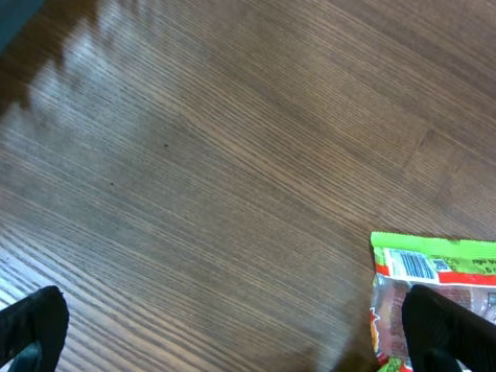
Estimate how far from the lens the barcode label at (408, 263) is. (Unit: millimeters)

Maybe 255 mm.

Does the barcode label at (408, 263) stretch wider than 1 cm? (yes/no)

yes

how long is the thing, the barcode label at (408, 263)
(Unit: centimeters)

Roughly 4 cm.

